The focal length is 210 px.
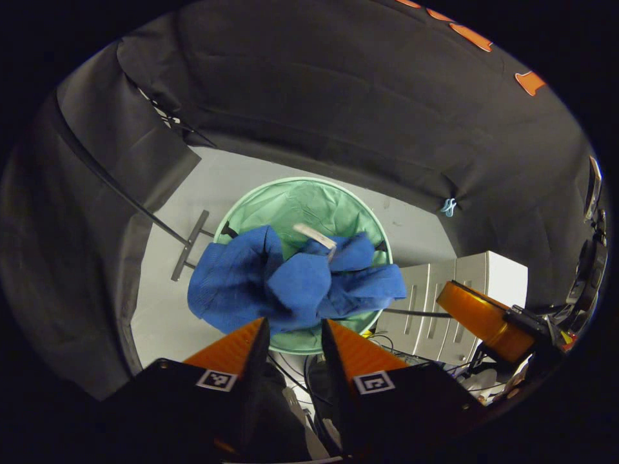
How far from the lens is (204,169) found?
84.8cm

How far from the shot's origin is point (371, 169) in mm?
892

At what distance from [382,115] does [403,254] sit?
0.731m

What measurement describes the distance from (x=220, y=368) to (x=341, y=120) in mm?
775

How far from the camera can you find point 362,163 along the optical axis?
0.857 meters

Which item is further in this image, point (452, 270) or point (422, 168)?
point (422, 168)

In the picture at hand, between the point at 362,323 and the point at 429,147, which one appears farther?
the point at 429,147

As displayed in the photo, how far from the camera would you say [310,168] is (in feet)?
3.061

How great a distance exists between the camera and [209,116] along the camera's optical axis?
0.566 meters

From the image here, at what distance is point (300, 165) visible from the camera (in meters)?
0.913

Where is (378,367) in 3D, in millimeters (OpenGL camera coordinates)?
(35, -76, -78)

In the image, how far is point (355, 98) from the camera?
517mm

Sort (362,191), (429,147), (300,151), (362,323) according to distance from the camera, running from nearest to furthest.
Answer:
(362,323) < (429,147) < (300,151) < (362,191)

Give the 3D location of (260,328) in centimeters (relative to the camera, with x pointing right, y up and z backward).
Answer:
(-3.4, -7.6, -12.5)

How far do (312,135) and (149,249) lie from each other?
0.823m

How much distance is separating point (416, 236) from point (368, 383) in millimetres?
1109

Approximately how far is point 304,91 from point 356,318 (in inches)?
26.91

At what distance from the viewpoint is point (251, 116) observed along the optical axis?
0.592 metres

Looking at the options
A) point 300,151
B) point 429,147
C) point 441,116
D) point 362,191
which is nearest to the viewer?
point 441,116

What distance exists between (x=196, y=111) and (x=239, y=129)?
0.190 meters

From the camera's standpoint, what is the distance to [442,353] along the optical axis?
0.371 m

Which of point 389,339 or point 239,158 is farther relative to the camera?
point 239,158

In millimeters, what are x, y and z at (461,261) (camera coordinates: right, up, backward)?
(406, -87, -432)
